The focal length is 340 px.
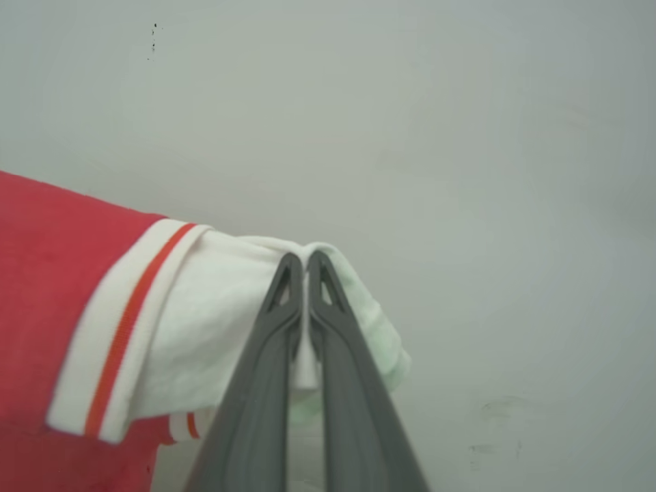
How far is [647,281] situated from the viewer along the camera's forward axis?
0.45m

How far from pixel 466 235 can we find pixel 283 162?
10.49 inches

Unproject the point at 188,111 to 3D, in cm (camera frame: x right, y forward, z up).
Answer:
(-19.5, 44.7, 18.8)

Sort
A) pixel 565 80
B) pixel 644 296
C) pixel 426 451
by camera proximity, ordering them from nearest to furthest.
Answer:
1. pixel 565 80
2. pixel 644 296
3. pixel 426 451

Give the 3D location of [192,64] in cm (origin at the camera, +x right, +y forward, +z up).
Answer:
(-18.2, 42.7, 24.4)

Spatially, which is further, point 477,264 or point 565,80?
point 477,264

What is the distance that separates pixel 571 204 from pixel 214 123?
47.6cm

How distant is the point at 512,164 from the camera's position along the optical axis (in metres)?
0.42

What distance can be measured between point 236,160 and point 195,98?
100 mm

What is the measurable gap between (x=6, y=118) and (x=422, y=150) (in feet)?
2.11

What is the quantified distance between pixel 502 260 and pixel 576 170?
0.454 feet

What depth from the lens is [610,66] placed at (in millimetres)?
376

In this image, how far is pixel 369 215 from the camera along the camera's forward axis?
465mm

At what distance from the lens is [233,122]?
0.45 metres

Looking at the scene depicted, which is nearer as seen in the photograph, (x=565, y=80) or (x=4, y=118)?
(x=565, y=80)

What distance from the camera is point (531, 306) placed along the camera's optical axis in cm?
48.2

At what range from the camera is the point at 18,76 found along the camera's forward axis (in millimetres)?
454

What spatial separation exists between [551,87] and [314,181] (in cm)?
29.9

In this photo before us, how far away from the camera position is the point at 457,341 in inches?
20.22

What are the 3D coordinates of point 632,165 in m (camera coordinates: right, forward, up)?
(0.362, 0.407, 0.096)

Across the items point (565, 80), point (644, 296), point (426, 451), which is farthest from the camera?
point (426, 451)

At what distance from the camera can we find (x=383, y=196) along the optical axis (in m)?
0.46

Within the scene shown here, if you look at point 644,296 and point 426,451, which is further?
point 426,451
